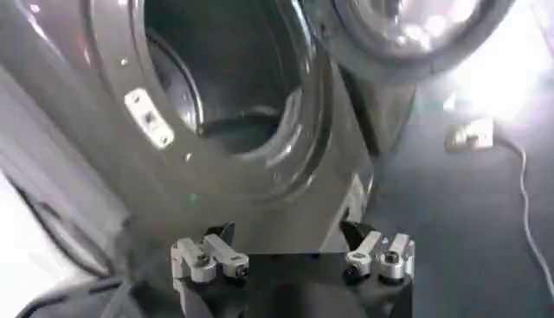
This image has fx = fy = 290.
How far from the point at (68, 265) is the point at (6, 205)? Use metres. -> 0.215 metres
the depth at the point at (6, 205)? Use metres. -> 0.694 metres
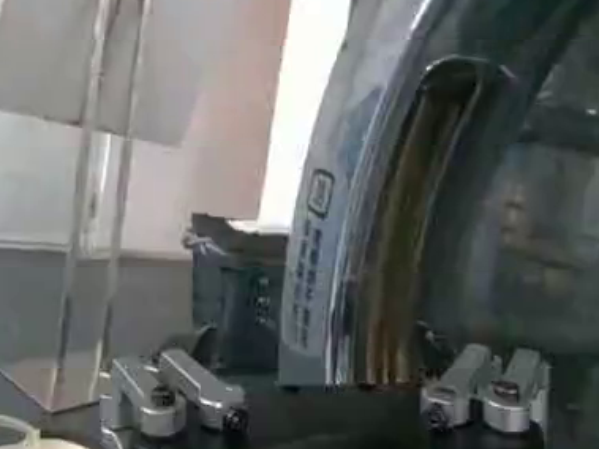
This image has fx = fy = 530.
How far from the point at (297, 40) is the point at (182, 116)? Use metres. -> 0.672 metres
the depth at the point at (209, 252)? Use metres. -> 1.543 metres
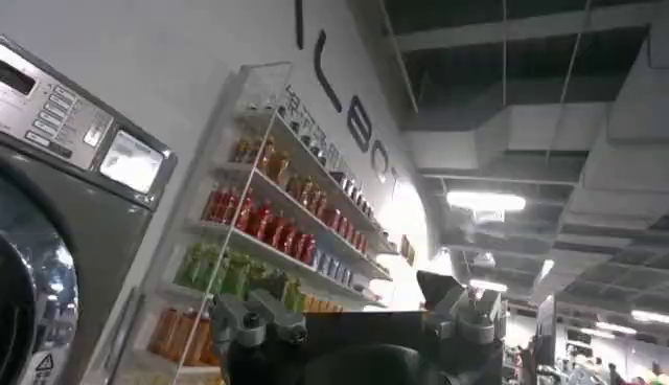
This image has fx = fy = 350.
How far from the point at (162, 104) is the point at (496, 113)? Use metres. -> 3.955 metres
the depth at the point at (406, 114)? Use metres. -> 5.054 metres
